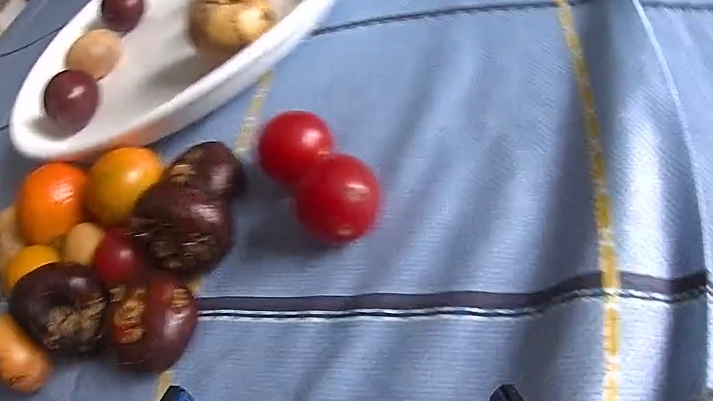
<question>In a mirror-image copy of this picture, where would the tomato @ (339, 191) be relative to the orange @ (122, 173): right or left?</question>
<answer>left</answer>
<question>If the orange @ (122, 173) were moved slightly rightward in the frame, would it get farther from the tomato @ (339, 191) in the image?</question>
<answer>no</answer>
